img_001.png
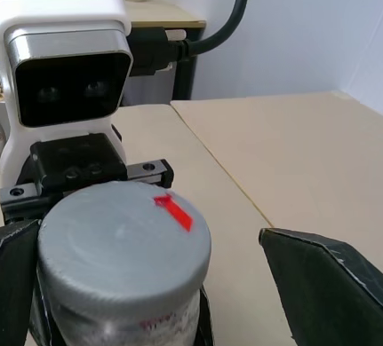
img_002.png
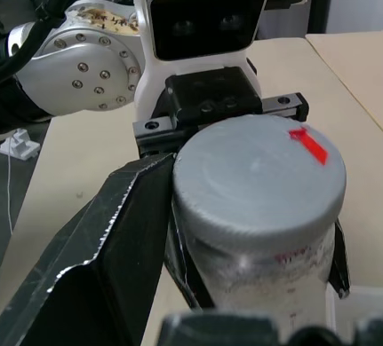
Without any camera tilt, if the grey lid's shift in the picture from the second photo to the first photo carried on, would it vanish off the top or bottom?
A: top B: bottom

B

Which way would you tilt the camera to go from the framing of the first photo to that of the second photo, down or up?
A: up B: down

B

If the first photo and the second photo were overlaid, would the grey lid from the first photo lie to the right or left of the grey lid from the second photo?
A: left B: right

A

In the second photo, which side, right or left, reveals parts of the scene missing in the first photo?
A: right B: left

B

